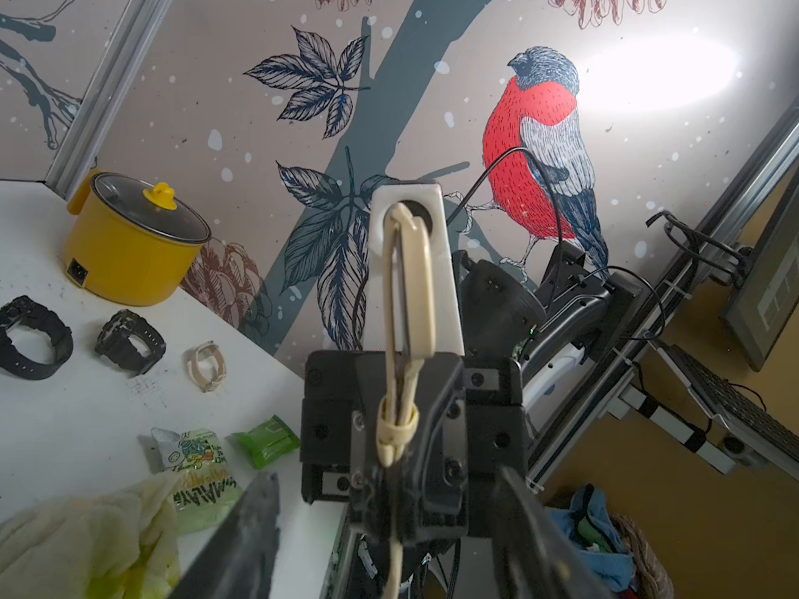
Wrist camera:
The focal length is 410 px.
What forward distance along the gripper's pointing direction separates the fingertips from the yellow-green cloth at pixel (82, 560)? Measure in millimetres.
Answer: 88 mm
Gripper-to-yellow-green cloth at pixel (82, 560) alignment offset, please. Measure in millimetres.
Answer: left: 191 mm / down: 193 mm
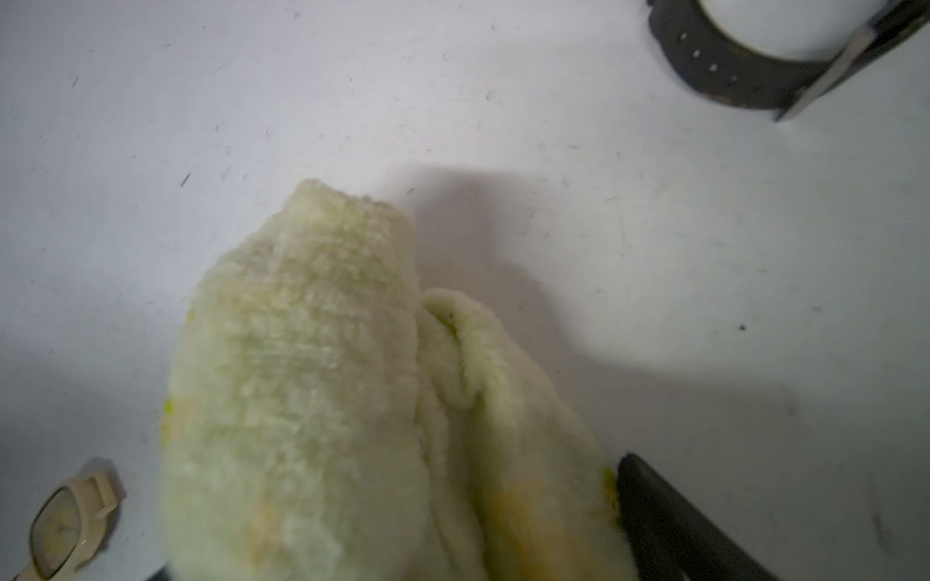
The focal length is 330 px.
What forward distance along the gripper's pointing direction separates the fingertips from the beige watch at pixel (85, 515)? Measure in millimetres.
Answer: 19 mm
Gripper-to-beige watch at pixel (85, 515) alignment offset, please. Measure in millimetres.
Answer: left: 160 mm / down: 54 mm
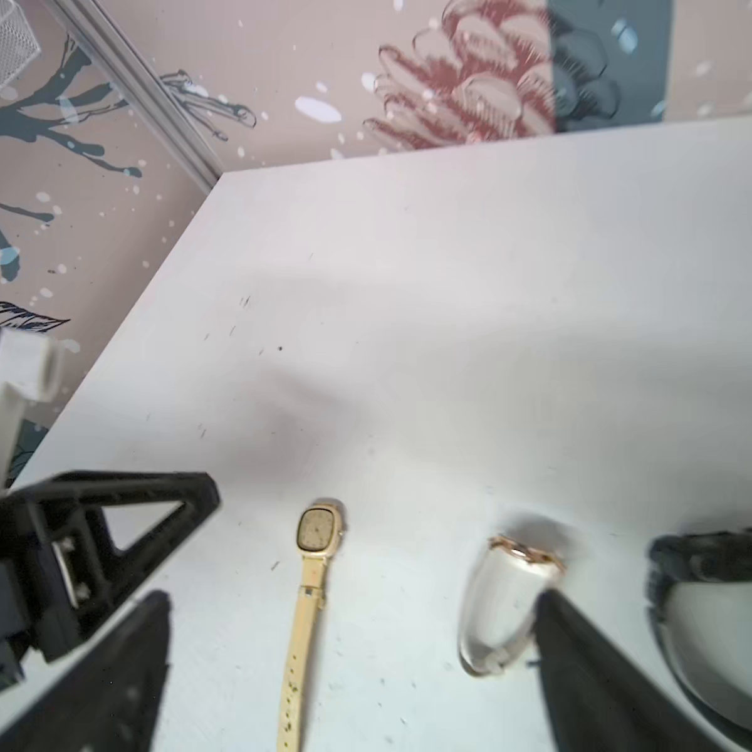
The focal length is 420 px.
What forward distance along the gripper's pointing direction separates the fingertips from the cream watch at pixel (320, 526)? Measure in millimetres.
Answer: 164 mm
